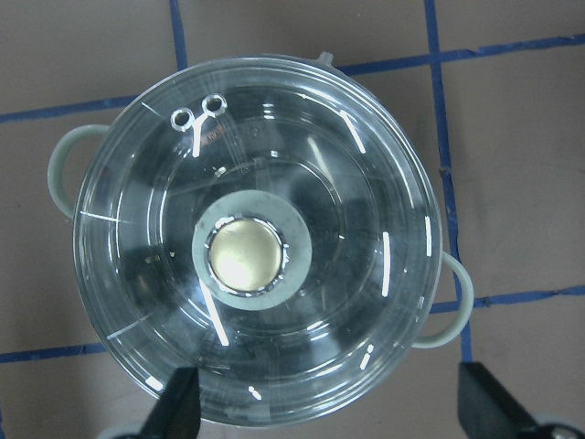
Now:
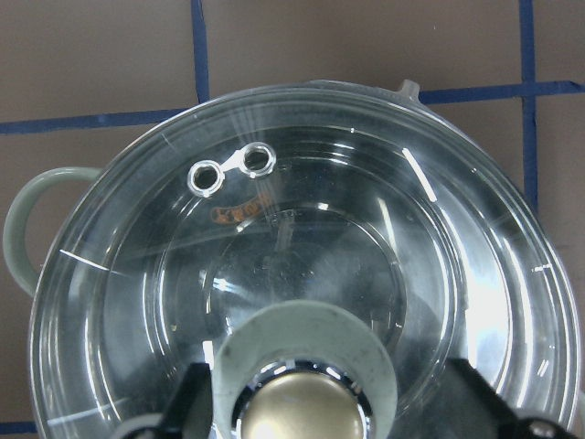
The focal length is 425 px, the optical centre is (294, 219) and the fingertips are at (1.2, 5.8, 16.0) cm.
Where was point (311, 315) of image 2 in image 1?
[252, 198]
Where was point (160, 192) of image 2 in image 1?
[153, 137]
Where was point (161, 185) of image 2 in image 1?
[153, 131]
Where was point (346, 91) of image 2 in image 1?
[277, 58]
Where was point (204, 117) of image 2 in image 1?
[179, 82]
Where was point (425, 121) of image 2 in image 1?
[333, 77]
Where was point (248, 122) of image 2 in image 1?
[209, 84]
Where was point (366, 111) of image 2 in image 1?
[291, 71]
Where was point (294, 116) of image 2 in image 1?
[240, 78]
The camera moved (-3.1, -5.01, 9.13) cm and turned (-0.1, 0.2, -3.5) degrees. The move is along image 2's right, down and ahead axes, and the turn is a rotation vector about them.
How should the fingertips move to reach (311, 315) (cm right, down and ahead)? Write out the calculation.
Match in image 1: (252, 198)
Lens distortion: small
With the camera's turn undone = (252, 198) rotated by (0.1, -0.2, 3.5) degrees = (252, 195)
Shift in y = 195 - 315 = -120 px
Pixels from centre = 195 - 219 = -24 px
Depth = (focal length * move down - pixels from centre * move ahead) / shift = (425 * (-5.01) - (-24) * 9.13) / (-120) = (-2129.25 - (-219.12)) / (-120) = -1910.13 / (-120) = 15.9 cm
Right of the camera = (x - centre x) * depth / focal length = (311 - 294) * 15.9 / 425 = 0.6 cm
Down from the camera = (y - centre y) * depth / focal length = (315 - 219) * 15.9 / 425 = 3.6 cm
From the fingertips = (right, down, depth) - fingertips = (0.6, 3.6, 15.9) - (1.2, 5.8, 16.0) = (-0.6, -2.2, -0.1) cm
Between the fingers? no
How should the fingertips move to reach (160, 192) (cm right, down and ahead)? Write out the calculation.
Match in image 1: (153, 137)
Lens distortion: small
With the camera's turn undone = (153, 137) rotated by (0.1, -0.2, 3.5) degrees = (157, 128)
Shift in y = 128 - 192 = -64 px
Pixels from centre = 128 - 219 = -91 px
Depth = (focal length * move down - pixels from centre * move ahead) / shift = (425 * (-5.01) - (-91) * 9.13) / (-64) = (-2129.25 - (-830.83)) / (-64) = -1298.42 / (-64) = 20.3 cm
Right of the camera = (x - centre x) * depth / focal length = (160 - 294) * 20.3 / 425 = -6.4 cm
Down from the camera = (y - centre y) * depth / focal length = (192 - 219) * 20.3 / 425 = -1.3 cm
From the fingertips = (right, down, depth) - fingertips = (-6.4, -1.3, 20.3) - (1.2, 5.8, 16.0) = (-7.6, -7.1, 4.3) cm
Between the fingers? no
